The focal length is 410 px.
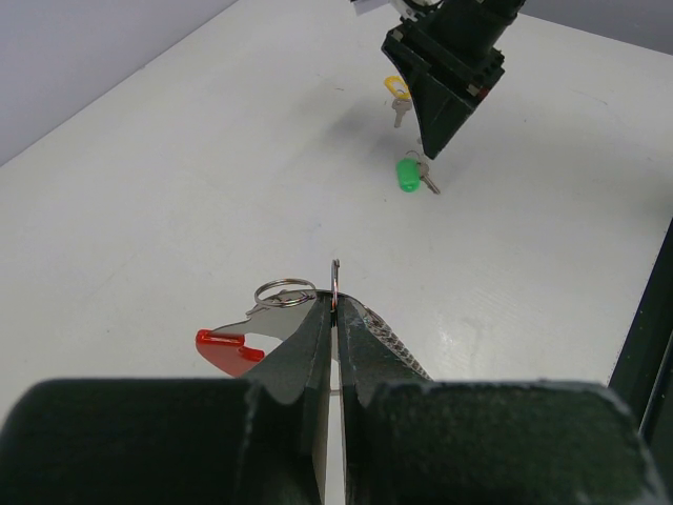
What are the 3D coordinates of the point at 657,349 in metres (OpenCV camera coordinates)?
(0.278, 0.079, 0.356)

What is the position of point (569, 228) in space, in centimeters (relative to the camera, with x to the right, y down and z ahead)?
(23.6, -3.1, 41.9)

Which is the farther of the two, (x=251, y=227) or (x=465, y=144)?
(x=465, y=144)

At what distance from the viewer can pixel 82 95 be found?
56.4 cm

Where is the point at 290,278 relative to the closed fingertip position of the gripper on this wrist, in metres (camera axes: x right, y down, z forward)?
(-0.046, 0.002, 0.263)

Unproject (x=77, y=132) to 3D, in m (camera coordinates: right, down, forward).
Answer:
(-0.349, -0.169, 0.544)

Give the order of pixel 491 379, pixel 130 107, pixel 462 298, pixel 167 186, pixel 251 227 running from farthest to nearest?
pixel 130 107 > pixel 167 186 > pixel 251 227 > pixel 462 298 > pixel 491 379

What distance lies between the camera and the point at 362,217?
0.44 metres

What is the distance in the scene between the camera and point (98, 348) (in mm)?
382

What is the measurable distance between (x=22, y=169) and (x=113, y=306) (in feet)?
0.85

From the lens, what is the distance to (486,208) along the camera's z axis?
43.9cm

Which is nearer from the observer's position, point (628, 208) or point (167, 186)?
point (628, 208)

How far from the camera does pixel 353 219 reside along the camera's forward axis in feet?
1.45

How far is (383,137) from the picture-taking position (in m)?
0.50

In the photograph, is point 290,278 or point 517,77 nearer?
point 290,278

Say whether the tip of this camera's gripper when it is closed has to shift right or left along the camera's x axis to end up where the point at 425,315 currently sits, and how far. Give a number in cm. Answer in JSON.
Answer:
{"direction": "right", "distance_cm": 8.1}

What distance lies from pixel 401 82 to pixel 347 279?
30.6 cm

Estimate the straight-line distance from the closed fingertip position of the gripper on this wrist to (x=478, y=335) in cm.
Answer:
25.7

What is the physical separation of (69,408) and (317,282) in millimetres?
373

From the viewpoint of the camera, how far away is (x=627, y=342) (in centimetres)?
36.0

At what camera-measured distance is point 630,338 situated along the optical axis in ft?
1.19

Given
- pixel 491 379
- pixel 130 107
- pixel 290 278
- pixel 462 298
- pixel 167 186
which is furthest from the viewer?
pixel 130 107

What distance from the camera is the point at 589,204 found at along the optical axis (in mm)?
433

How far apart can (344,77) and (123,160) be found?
310mm

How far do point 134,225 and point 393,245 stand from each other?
28.7cm

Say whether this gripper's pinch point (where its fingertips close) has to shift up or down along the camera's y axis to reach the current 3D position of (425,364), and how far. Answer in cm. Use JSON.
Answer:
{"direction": "down", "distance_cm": 7.4}

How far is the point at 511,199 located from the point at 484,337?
6.44 inches
